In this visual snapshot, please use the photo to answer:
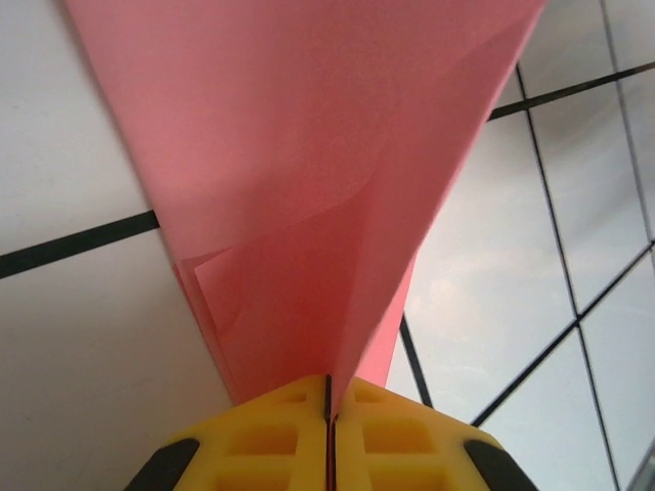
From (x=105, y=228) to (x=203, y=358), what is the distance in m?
0.034

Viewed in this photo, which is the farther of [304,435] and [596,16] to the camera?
[596,16]

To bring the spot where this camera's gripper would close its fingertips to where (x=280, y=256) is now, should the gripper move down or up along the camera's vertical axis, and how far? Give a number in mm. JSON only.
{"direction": "up", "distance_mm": 32}

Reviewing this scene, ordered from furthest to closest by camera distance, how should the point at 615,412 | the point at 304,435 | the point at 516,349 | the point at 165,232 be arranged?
the point at 615,412, the point at 516,349, the point at 165,232, the point at 304,435

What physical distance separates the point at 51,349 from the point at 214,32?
0.258 feet

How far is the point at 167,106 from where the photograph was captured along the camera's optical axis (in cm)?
9.0

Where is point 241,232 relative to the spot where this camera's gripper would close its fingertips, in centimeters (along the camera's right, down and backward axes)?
(-2.3, -3.8, -0.7)

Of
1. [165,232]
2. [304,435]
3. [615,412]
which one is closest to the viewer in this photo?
[304,435]

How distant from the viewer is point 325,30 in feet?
0.386

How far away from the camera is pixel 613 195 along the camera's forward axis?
0.697ft

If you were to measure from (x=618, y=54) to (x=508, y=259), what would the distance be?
0.161 metres

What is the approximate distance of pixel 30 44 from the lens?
75mm

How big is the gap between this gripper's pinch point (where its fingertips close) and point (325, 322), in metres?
0.021

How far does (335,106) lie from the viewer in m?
0.118

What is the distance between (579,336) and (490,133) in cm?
10.6

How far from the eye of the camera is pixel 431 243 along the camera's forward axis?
0.436 feet

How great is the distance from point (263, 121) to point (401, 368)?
0.082m

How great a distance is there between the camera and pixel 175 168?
0.297ft

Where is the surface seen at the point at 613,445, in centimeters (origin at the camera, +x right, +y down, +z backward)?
(14.3, 9.8, -19.9)

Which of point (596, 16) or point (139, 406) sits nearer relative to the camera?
point (139, 406)

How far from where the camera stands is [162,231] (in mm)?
87

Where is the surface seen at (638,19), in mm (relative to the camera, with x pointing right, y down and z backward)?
(187, -137, -241)

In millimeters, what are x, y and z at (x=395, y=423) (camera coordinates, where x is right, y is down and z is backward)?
(12, 31, -71)

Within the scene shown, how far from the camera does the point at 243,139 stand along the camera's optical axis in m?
0.102

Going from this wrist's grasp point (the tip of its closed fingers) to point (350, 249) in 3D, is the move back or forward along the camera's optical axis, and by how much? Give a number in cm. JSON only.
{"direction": "forward", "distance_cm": 2.1}

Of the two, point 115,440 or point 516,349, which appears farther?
point 516,349

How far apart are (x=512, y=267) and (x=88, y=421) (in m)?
0.146
